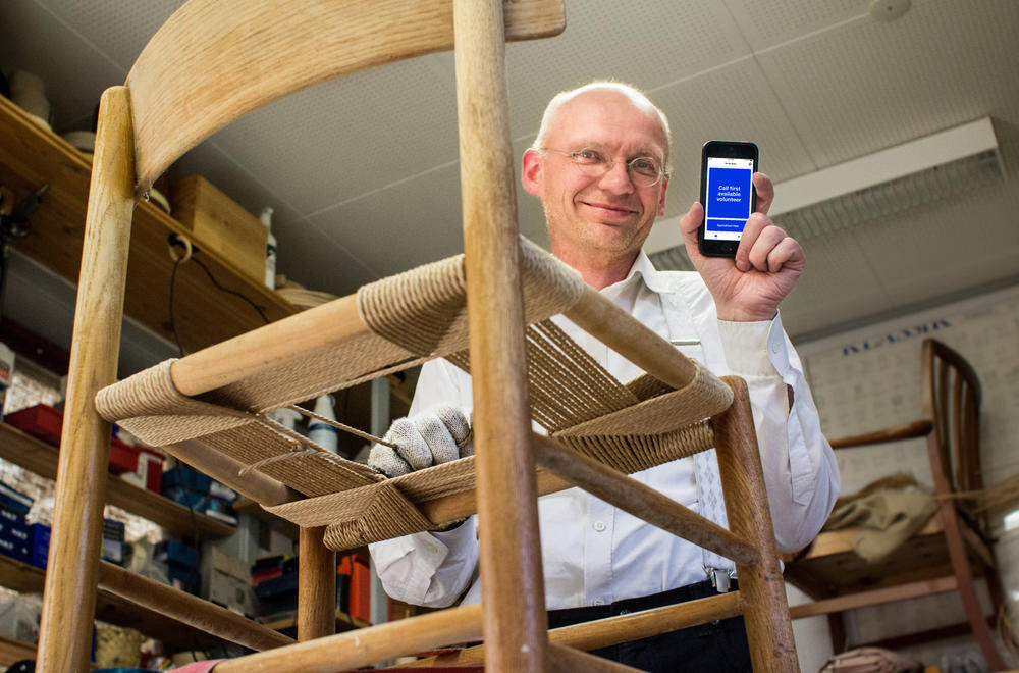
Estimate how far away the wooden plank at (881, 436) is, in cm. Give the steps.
Edges: (831, 446), (933, 426)
Real size ≈ 29.3 cm
Apparent size = √((933 − 831)² + (446 − 426)²) = 104 px
Focal length ≈ 1030 px
Depth = focal length × real size ÷ apparent size = 1030 × 29.3 ÷ 104 = 290.2 cm
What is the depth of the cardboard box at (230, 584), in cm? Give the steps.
Edges: (208, 547), (250, 614)
Real size ≈ 23.1 cm
Apparent size = √((250 − 208)² + (614 − 547)²) = 79 px
Depth = focal length × real size ÷ apparent size = 1030 × 23.1 ÷ 79 = 301.2 cm
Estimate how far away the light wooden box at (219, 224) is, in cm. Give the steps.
Edges: (172, 190), (266, 259)
Real size ≈ 33.0 cm
Apparent size = √((266 − 172)² + (259 − 190)²) = 117 px
Depth = focal length × real size ÷ apparent size = 1030 × 33.0 ÷ 117 = 290.5 cm
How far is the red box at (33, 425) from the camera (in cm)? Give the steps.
Edges: (4, 416), (60, 442)
Real size ≈ 14.9 cm
Apparent size = √((60 − 4)² + (442 − 416)²) = 62 px
Depth = focal length × real size ÷ apparent size = 1030 × 14.9 ÷ 62 = 247.5 cm
